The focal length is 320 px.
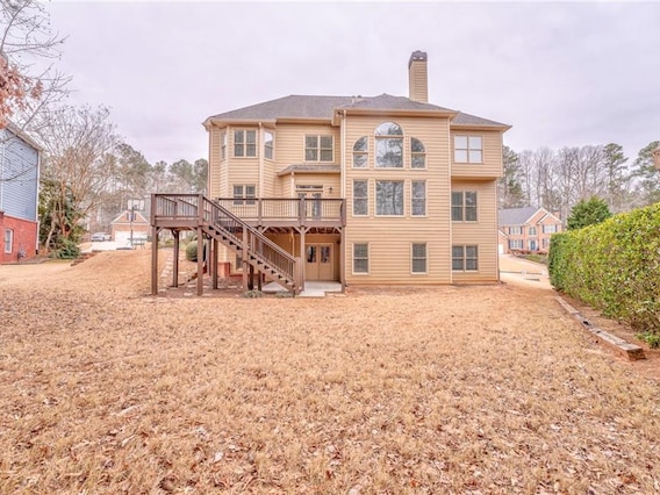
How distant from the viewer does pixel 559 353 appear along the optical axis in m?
4.77

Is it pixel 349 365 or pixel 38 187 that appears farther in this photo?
pixel 38 187

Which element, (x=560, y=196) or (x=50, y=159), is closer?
(x=50, y=159)

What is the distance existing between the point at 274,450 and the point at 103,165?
29.0 metres

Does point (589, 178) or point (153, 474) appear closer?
point (153, 474)

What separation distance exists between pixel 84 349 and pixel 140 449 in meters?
3.35

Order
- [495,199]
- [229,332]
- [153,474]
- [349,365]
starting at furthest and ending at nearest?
[495,199]
[229,332]
[349,365]
[153,474]

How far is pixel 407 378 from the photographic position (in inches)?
157

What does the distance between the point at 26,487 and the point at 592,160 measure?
2156 inches

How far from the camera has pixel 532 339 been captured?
5544 millimetres

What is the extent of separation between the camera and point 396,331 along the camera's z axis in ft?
20.6

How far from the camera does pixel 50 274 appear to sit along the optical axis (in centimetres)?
1453

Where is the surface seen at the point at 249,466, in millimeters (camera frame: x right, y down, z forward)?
(-595, 1634, 2387)

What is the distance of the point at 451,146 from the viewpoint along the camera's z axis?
51.0 ft

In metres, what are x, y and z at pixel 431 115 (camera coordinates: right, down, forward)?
(4.69, -6.04, 14.23)

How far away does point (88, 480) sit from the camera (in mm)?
2235

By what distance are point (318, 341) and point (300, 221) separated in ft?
23.1

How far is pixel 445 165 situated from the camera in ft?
47.4

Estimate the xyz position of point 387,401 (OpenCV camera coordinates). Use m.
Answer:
(0.63, 1.65, 3.37)

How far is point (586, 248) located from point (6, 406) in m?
11.1

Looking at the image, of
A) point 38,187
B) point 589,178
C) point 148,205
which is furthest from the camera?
point 148,205

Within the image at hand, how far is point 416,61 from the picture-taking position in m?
15.7

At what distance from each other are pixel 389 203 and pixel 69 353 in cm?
1229
